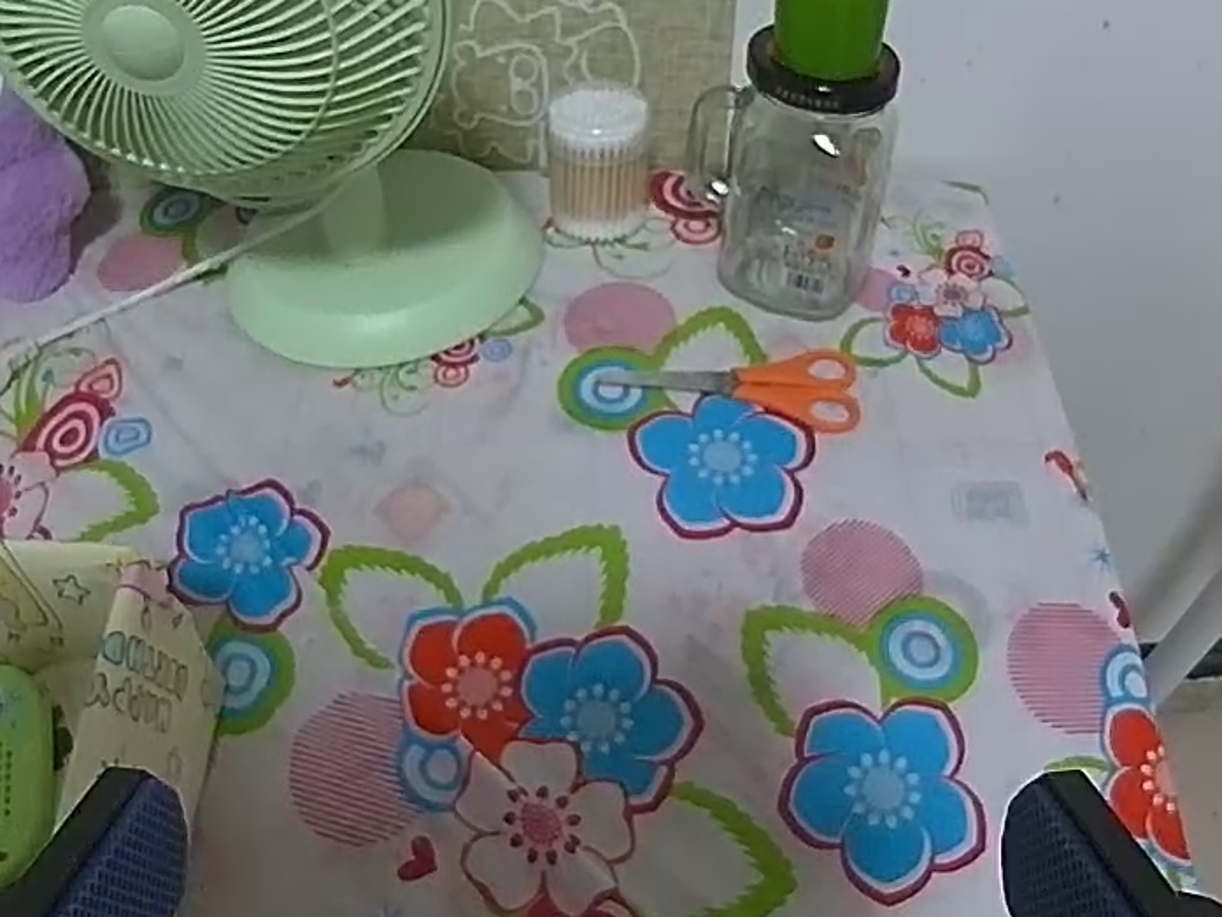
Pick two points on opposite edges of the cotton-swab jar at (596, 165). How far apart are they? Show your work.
Real size ≈ 8.7 cm
Endpoints: (596, 85), (596, 239)
Size in the image = 239 − 85 = 154 px
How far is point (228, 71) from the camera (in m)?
0.362
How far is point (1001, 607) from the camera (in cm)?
44.1
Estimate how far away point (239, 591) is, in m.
0.449
